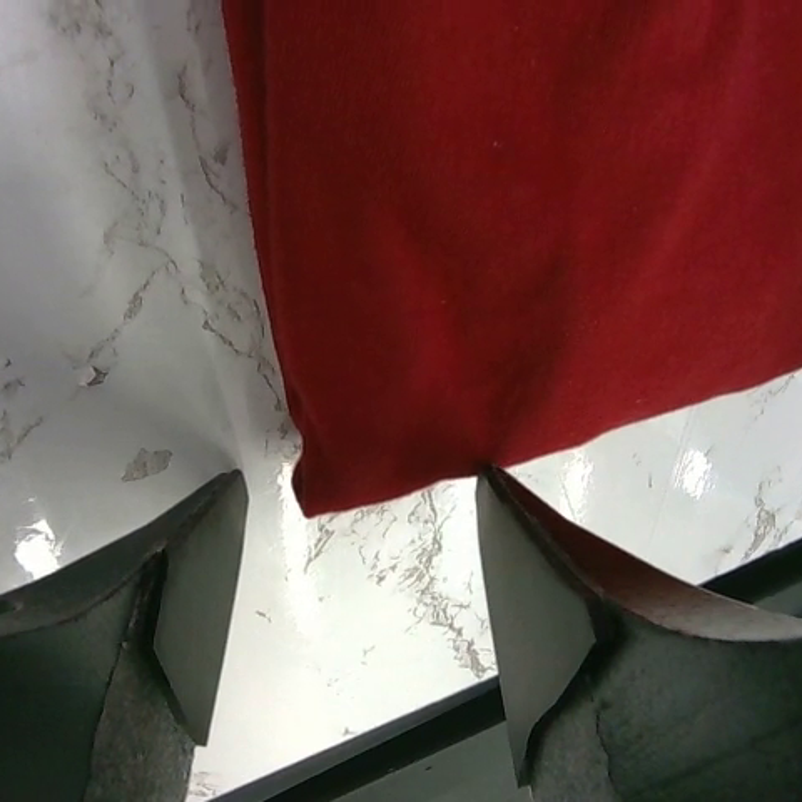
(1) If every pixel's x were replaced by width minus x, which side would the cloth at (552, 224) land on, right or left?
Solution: left
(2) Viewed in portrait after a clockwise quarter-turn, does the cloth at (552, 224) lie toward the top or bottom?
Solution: bottom
